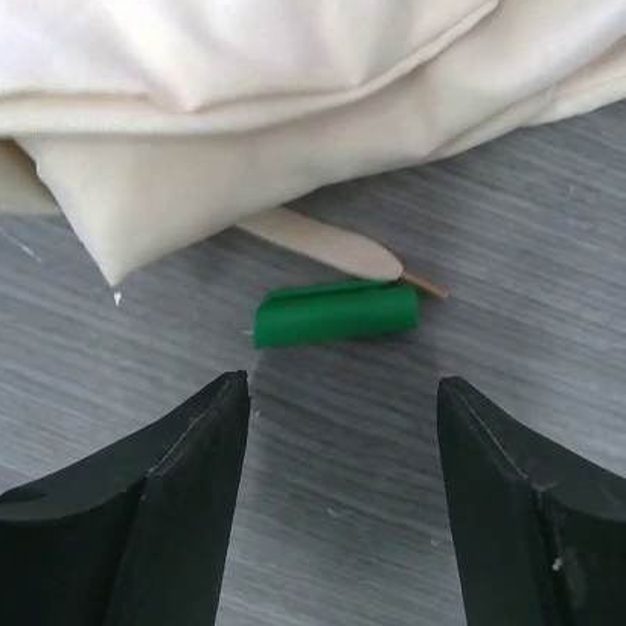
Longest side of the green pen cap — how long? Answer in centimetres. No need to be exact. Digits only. 4
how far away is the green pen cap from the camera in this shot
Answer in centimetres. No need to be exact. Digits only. 15
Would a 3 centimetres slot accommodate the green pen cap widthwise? yes
